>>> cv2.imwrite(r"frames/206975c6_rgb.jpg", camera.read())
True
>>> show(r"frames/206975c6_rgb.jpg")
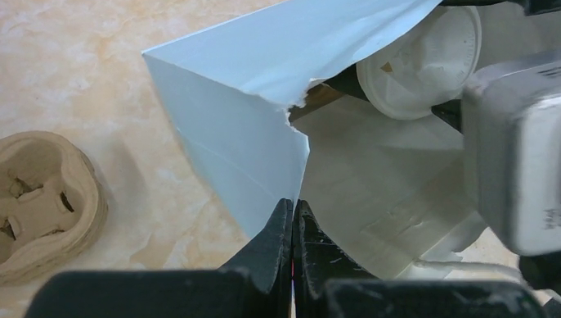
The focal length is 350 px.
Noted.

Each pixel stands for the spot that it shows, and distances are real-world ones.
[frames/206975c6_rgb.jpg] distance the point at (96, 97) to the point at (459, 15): 352 mm.
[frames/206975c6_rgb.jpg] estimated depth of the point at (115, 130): 371 mm.
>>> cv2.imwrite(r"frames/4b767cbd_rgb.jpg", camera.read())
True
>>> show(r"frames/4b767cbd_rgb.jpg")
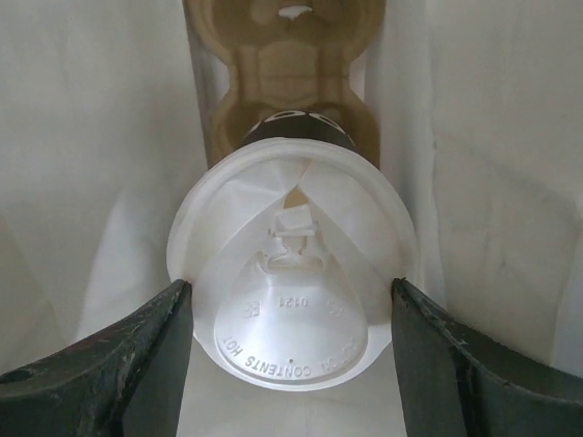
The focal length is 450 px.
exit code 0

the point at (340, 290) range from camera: 143 mm.
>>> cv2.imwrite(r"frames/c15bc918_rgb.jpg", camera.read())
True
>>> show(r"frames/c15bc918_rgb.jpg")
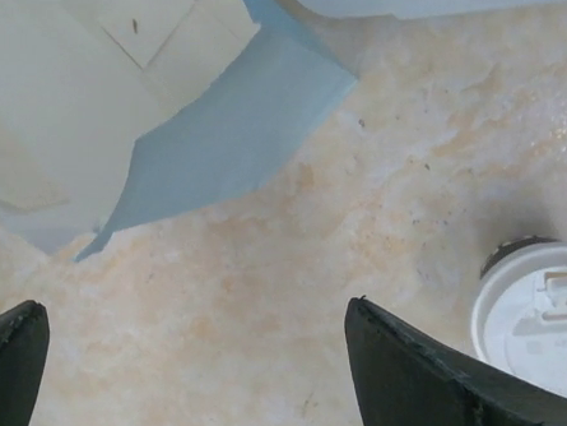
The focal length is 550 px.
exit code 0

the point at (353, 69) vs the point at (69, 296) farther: The point at (69, 296).
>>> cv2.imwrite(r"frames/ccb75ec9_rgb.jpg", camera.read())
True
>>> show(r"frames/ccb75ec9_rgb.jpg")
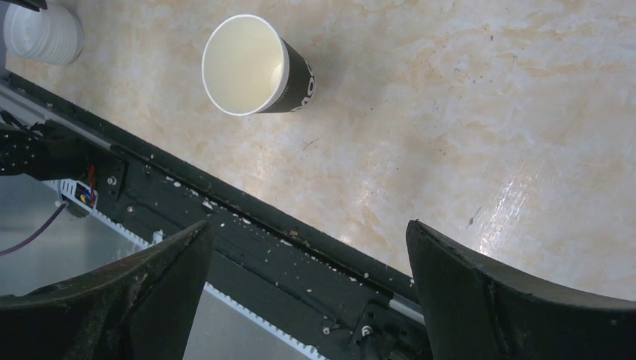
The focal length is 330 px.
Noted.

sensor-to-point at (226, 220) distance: 446 mm.
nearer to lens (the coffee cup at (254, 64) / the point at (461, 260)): The point at (461, 260).
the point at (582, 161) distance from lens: 295 mm.
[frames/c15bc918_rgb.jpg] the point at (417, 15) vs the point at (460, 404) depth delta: 219 mm.
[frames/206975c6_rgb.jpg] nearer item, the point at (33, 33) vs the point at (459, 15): The point at (459, 15).
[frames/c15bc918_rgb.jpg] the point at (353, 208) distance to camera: 431 mm.
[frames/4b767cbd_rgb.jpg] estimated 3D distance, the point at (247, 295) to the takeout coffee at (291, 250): 21 mm.
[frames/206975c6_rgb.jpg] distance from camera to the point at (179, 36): 428 mm.
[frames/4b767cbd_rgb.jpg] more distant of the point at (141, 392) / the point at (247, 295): The point at (247, 295).
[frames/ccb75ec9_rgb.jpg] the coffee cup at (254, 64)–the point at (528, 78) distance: 275 mm.
